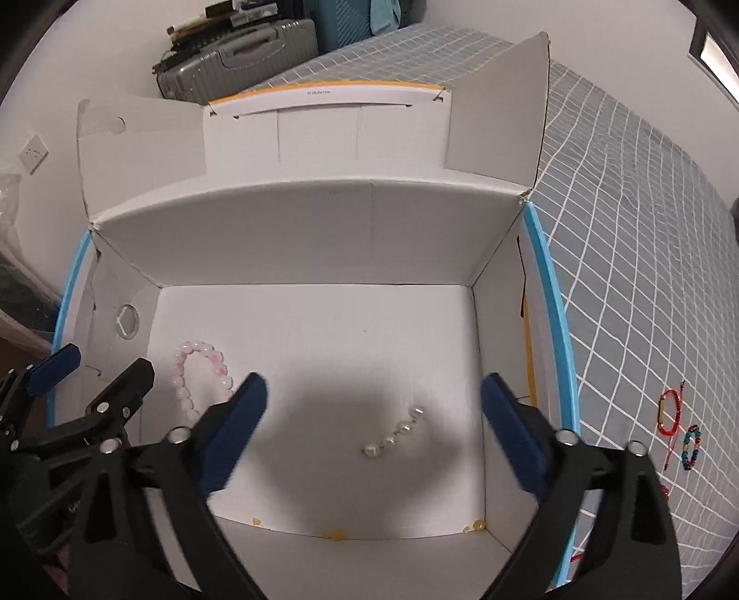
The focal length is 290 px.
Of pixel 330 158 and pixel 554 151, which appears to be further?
pixel 554 151

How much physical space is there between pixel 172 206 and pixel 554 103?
81.7 cm

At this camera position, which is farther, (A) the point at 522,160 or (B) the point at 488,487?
(B) the point at 488,487

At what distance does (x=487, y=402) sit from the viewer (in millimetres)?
99

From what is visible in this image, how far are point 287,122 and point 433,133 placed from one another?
0.190 m

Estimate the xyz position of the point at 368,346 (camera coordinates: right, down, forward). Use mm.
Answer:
(-7, 37, 231)

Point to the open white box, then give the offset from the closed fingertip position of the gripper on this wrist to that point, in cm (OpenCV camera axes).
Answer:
(324, 240), offset (-3.8, -7.8, 6.4)

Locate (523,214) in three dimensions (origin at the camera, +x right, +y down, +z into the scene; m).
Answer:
(0.087, -0.051, 0.148)

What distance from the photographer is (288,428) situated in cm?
20.2

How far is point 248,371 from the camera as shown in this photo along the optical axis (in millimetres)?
219

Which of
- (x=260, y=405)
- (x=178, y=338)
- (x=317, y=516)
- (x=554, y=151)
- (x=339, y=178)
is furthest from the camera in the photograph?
(x=554, y=151)

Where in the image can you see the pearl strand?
(400, 430)

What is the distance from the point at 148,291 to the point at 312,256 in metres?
0.191

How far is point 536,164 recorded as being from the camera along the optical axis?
13.5 cm

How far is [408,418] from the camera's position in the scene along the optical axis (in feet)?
0.681

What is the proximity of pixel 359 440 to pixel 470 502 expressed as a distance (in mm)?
108

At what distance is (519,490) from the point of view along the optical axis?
0.132 meters

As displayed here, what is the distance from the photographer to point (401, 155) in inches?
13.04

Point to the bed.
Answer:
(647, 231)

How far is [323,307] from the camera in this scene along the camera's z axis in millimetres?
244
